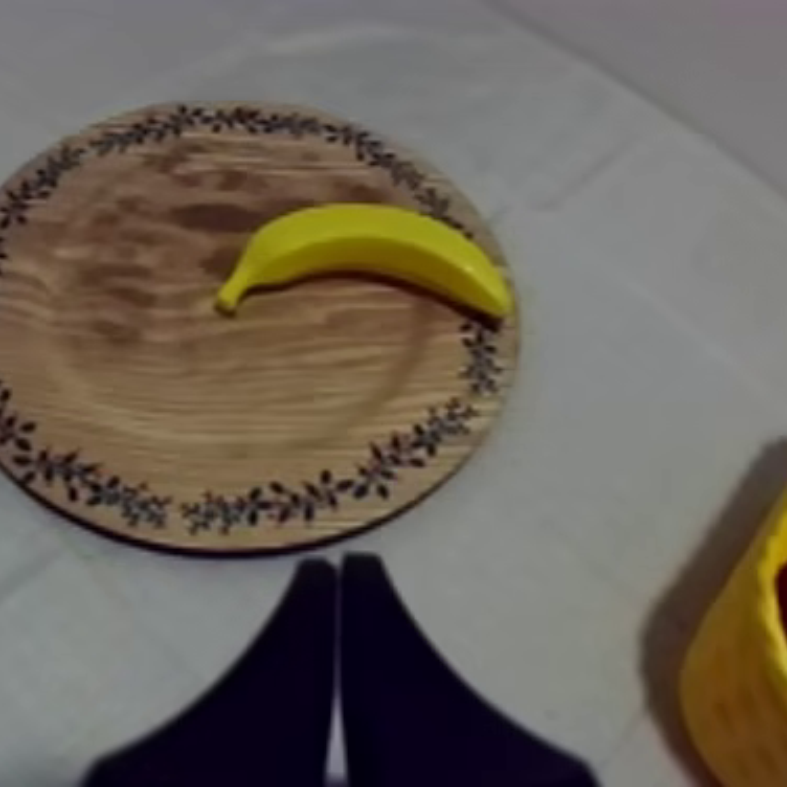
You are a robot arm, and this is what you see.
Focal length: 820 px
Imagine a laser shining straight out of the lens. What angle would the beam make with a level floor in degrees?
55 degrees
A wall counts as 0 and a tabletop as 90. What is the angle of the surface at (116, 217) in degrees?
88 degrees
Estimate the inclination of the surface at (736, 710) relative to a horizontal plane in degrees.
82 degrees
